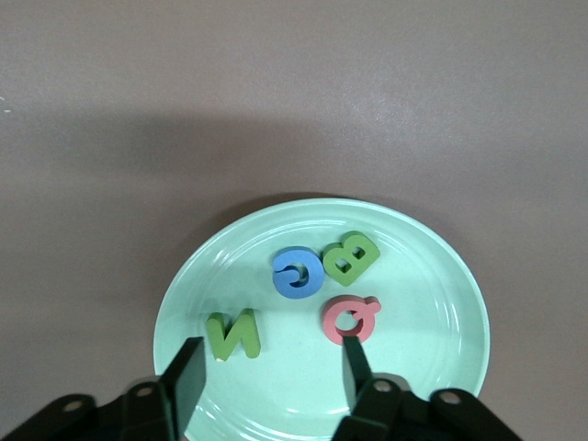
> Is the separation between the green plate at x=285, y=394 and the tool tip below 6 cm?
no
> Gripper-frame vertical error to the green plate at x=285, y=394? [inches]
down by 2.5 in
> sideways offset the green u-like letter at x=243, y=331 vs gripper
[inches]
left by 0.8 in
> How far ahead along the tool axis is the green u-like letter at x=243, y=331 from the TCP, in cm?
approx. 5.3 cm
